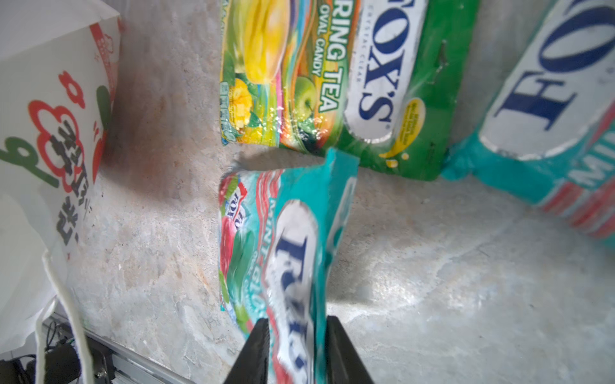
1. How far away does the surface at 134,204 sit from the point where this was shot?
28.3 cm
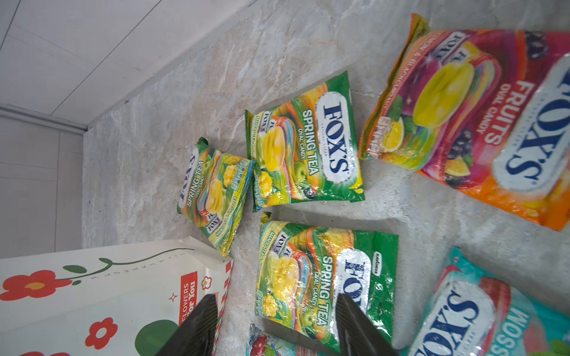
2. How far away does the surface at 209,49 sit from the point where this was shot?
37.4 cm
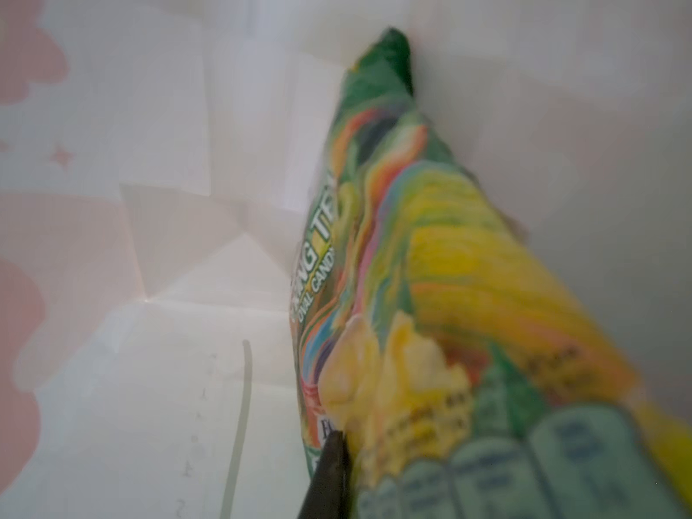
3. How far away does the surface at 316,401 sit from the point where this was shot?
10.4 cm
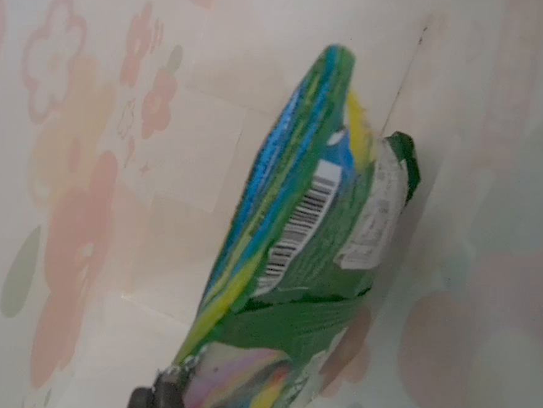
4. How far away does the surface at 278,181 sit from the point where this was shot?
9.3 cm
